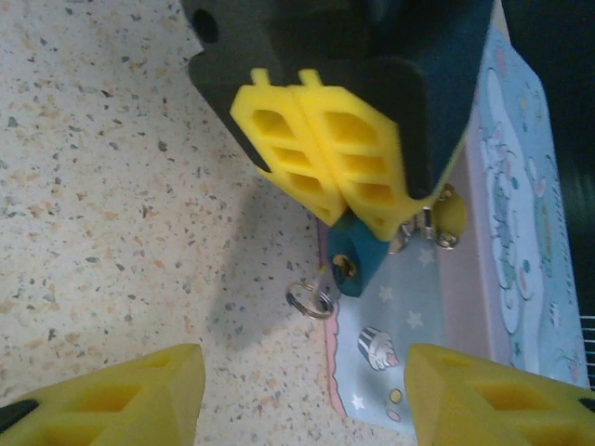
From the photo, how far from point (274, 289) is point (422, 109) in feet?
0.358

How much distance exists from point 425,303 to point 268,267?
0.063 meters

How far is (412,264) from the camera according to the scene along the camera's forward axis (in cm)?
13.6

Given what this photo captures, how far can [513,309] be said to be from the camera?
131 millimetres

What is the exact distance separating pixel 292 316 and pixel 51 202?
0.098 m

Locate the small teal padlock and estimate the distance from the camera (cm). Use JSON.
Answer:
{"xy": [361, 255], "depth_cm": 10.5}

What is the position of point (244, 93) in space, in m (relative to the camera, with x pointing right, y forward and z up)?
(-0.011, 0.075, 0.027)

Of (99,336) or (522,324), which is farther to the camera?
(522,324)

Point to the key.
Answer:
(327,281)

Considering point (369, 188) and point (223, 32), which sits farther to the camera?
point (369, 188)

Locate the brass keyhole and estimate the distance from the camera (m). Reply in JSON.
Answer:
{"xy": [346, 267], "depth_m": 0.111}

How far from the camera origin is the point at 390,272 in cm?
14.2

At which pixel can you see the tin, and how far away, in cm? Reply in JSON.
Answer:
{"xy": [502, 242], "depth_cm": 13.2}

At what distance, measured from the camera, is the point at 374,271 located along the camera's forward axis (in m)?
0.112

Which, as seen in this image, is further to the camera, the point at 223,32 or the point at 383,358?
the point at 383,358

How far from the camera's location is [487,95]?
14.1 centimetres

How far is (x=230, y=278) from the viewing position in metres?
0.139

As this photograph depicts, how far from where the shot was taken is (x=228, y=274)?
13.9 centimetres

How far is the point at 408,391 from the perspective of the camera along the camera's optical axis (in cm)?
9.3

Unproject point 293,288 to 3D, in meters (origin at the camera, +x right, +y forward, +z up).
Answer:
(-0.002, 0.158, -0.027)

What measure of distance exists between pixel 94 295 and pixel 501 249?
0.136 m
